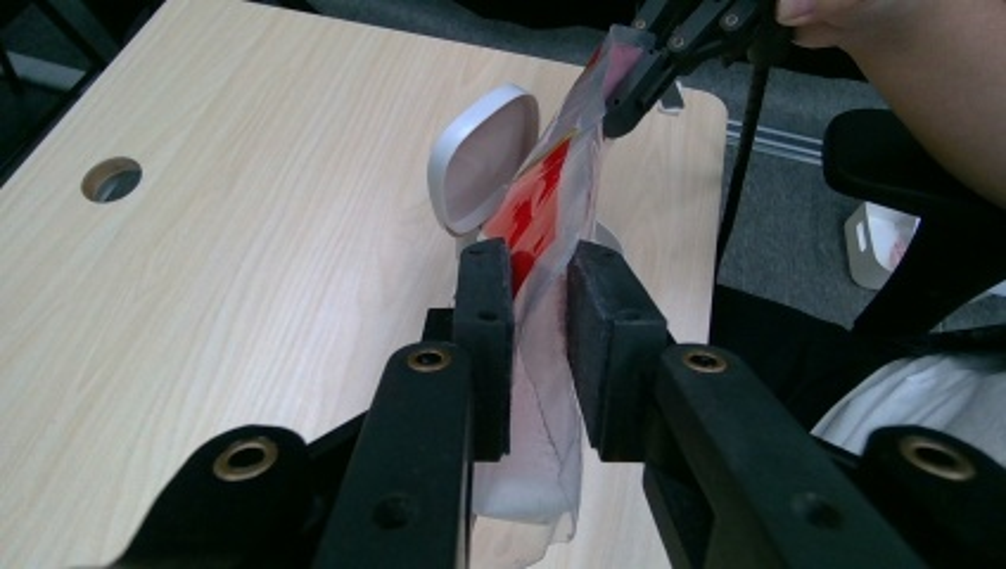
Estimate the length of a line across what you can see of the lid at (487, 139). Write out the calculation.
Real span ≈ 7.7 cm
Endpoints: (440, 221), (517, 87)
Apparent span = √((517 - 440)² + (221 - 87)²) = 155 px
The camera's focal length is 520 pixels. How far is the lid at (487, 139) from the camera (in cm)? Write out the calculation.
Distance from the camera = focal length · real span / apparent span = 520 · 7.7 / 155 = 25.8 cm
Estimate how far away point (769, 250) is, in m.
1.122
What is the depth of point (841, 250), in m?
1.126
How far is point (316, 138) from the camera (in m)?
0.467
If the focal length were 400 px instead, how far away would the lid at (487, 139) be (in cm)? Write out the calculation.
Distance from the camera = focal length · real span / apparent span = 400 · 7.7 / 155 = 19.9 cm
